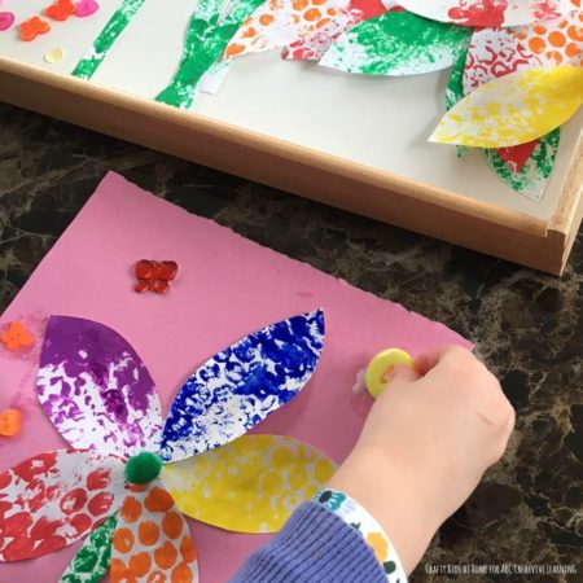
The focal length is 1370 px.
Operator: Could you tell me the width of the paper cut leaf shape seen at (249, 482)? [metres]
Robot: About 0.050 m
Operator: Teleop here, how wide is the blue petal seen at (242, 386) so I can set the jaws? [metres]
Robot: About 0.042 m
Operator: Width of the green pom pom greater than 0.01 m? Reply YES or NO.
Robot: YES
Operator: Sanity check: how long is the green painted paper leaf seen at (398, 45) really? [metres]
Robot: About 0.081 m
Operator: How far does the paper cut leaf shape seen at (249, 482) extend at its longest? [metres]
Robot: About 0.087 m
